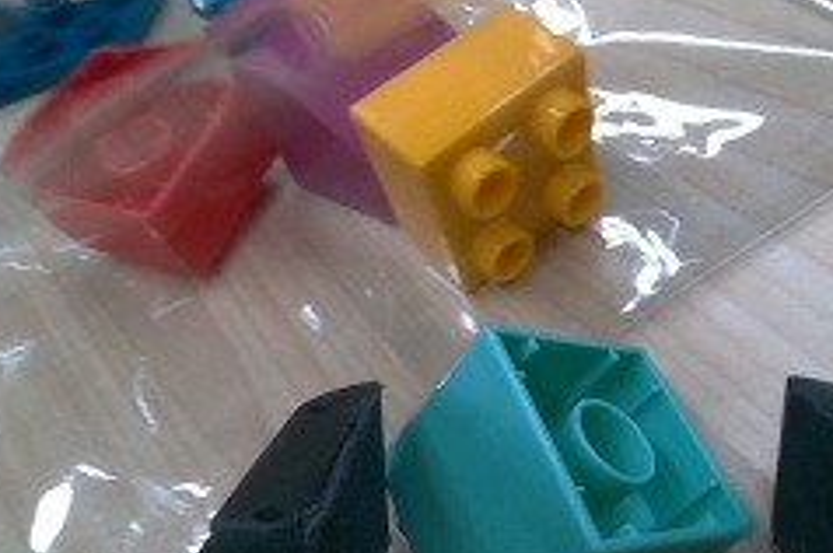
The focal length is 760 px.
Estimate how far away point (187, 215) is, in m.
0.136
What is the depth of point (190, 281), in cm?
14.6
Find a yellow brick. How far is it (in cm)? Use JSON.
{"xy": [474, 127], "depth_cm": 10.8}
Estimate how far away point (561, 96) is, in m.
0.111
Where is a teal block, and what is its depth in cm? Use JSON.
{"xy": [565, 505], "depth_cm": 8.0}
